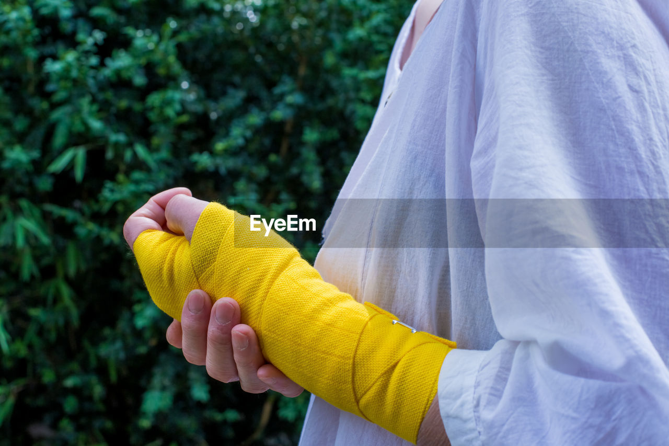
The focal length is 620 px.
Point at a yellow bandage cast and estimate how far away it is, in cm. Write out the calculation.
Location: (299, 318)
Opposite edges: (143, 232), (433, 398)
Span in pixels = √((433 − 143)² + (398 − 232)²) = 334 px
True span ≈ 25.0 cm
Depth = focal length × true span / span in pixels = 620 × 25.0 / 334 = 46.4 cm
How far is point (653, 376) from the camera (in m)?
0.352
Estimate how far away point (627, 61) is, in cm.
39.3
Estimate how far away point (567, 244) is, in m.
0.373
